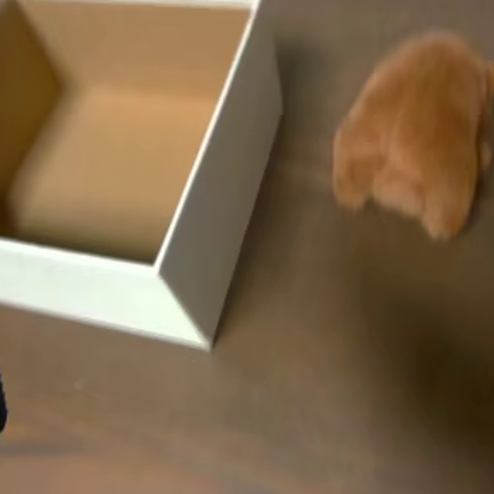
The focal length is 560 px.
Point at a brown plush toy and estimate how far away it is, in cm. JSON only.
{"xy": [410, 143], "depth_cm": 29.0}
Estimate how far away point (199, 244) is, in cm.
28.2
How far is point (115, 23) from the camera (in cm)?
37.6
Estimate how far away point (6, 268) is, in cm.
28.2
